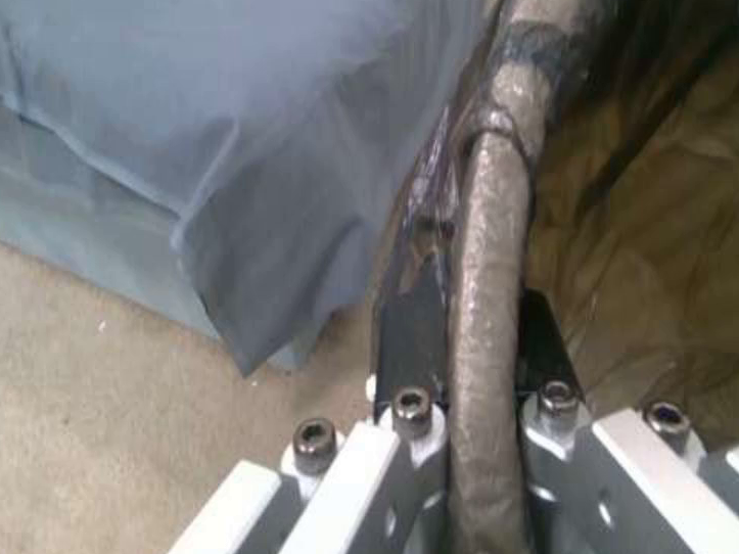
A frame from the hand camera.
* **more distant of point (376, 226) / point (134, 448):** point (134, 448)
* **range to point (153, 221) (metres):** 0.412
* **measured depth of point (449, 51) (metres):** 0.663
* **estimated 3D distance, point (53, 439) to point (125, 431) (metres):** 0.077
